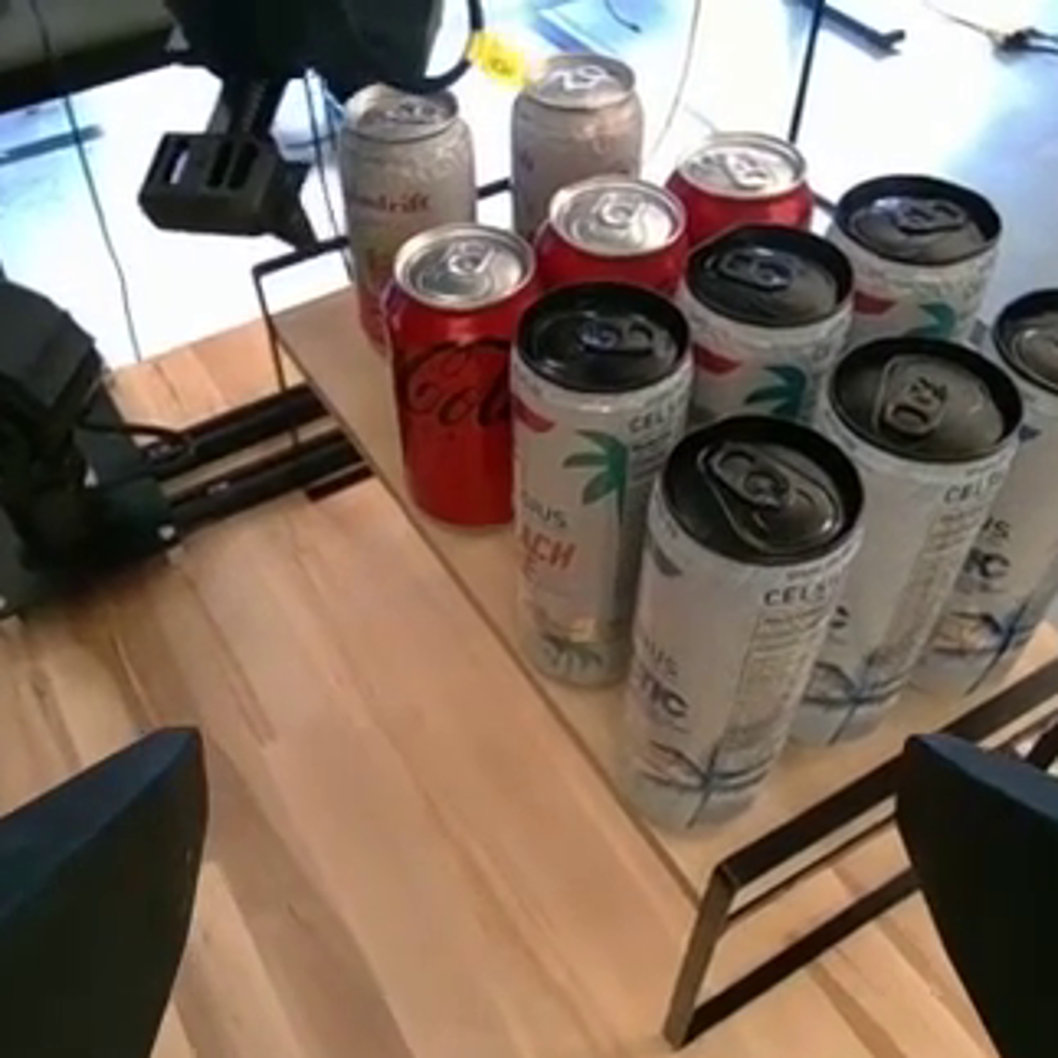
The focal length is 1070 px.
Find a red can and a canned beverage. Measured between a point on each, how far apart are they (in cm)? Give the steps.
Red can: pixel (463, 293), depth ≈ 40.0 cm
Canned beverage: pixel (601, 375), depth ≈ 31.9 cm
Gap across the image ≈ 6.4 cm
Depth gap = 40.0 - 31.9 = 8.1 cm
Straight-line distance = √(gap across the image² + depth gap²) = √(6.4² + 8.1²) = 10.3 cm
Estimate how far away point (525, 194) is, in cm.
52.3
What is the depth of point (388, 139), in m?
0.477
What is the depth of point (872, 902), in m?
0.520
